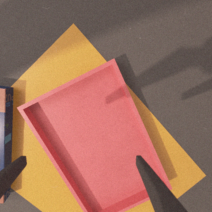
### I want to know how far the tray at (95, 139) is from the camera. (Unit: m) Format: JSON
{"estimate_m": 0.236}

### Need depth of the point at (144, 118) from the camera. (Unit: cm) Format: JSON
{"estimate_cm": 24.2}

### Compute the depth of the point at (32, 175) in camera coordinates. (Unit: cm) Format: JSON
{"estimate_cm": 24.0}

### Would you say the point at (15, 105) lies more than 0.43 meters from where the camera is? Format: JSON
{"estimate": false}

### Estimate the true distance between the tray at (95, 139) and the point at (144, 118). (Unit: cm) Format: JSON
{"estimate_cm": 8.8}

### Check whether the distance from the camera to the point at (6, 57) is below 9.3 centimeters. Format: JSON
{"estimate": false}

